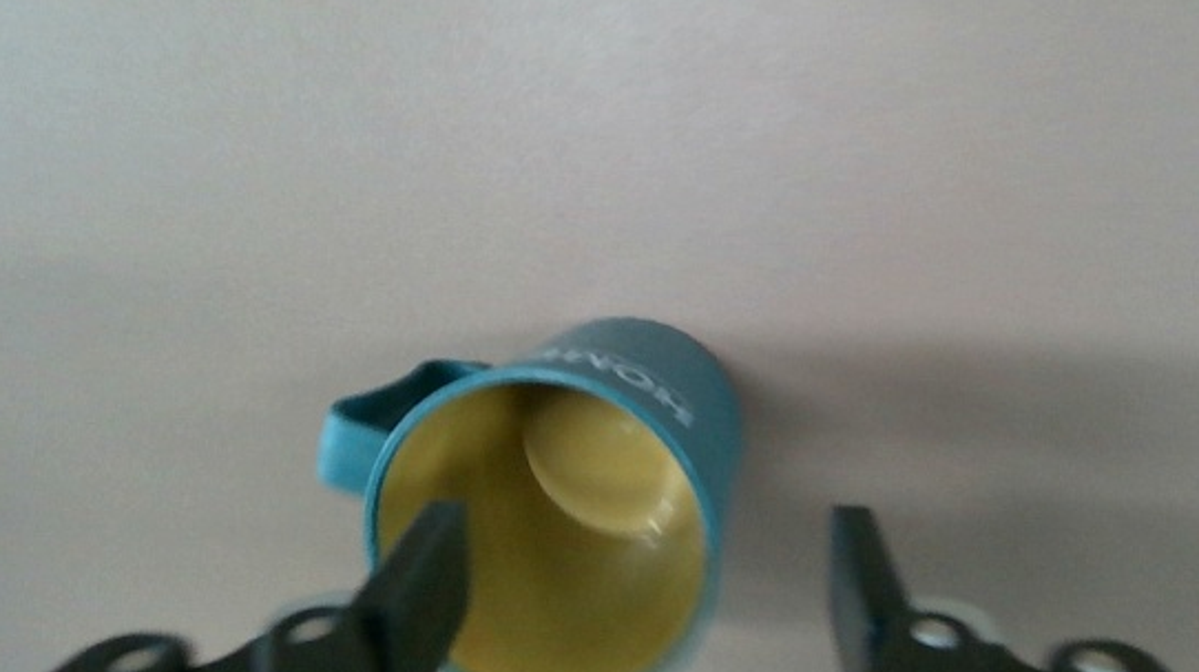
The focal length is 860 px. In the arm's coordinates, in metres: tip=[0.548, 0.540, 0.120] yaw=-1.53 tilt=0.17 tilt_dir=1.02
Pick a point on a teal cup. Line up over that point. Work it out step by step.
Teal cup: pixel (642, 394)
Spot straight below the gripper: (700, 453)
Gap right in the image ≈ -0.010 m
Gap up in the image ≈ 0.020 m
Image right, in the arm's axes = (cos(yaw), sin(yaw)) = (cos(-1.53), sin(-1.53)) = (0.041, -0.999)
Image up, in the arm's axes = (-sin(yaw), cos(yaw)) = (0.999, 0.041)
Move = gap right × image right + gap up × image up = -0.010 × (0.041, -0.999) + 0.020 × (0.999, 0.041) = (0.020, 0.011) m
Goal = tip + move = (0.548, 0.540) + (0.020, 0.011) = (0.568, 0.551) m
Length of the move = √(0.020² + 0.011²) = 0.023 m
Already lined up (within 0.02 m)? 0.023 ≥ 0.02, so no
